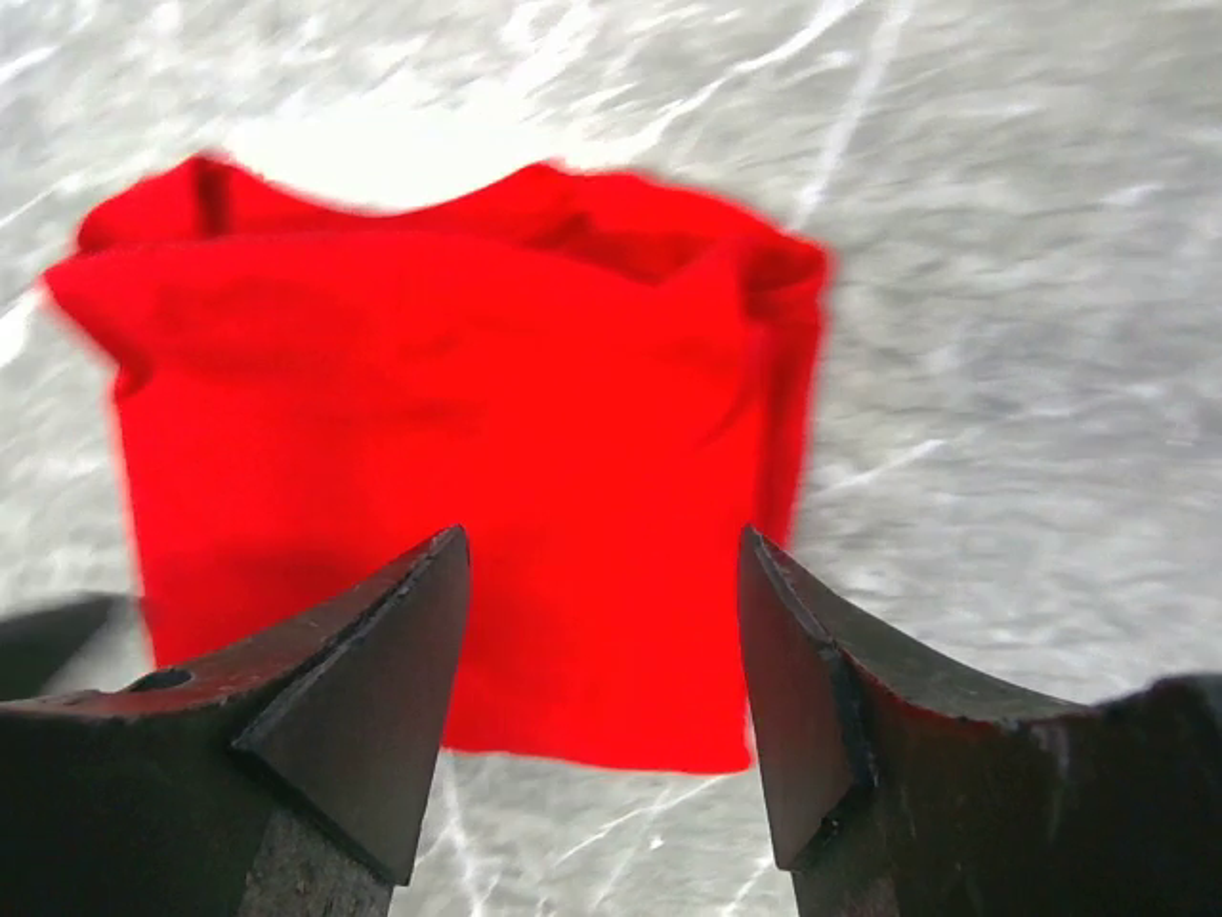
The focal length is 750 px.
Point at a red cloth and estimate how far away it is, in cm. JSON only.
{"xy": [558, 362], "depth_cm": 25.0}
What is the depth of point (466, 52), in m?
0.258
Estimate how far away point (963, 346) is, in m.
0.262
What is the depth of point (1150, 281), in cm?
25.0
